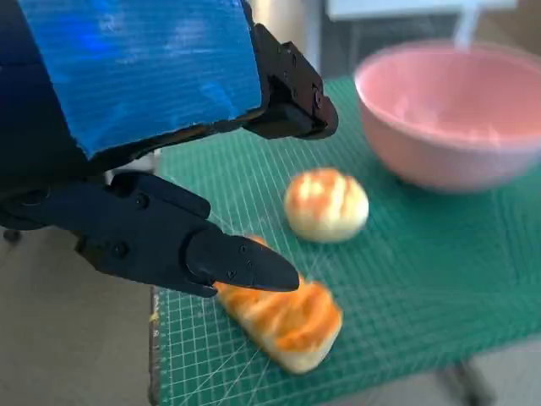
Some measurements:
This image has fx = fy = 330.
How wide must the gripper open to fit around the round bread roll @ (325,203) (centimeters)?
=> My estimate is 8.0 centimeters.
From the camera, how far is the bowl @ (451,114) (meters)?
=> It's roughly 0.400 meters from the lens.
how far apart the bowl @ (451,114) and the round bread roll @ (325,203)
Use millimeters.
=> approx 225 millimeters
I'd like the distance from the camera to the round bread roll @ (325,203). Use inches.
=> Looks like 11.8 inches.
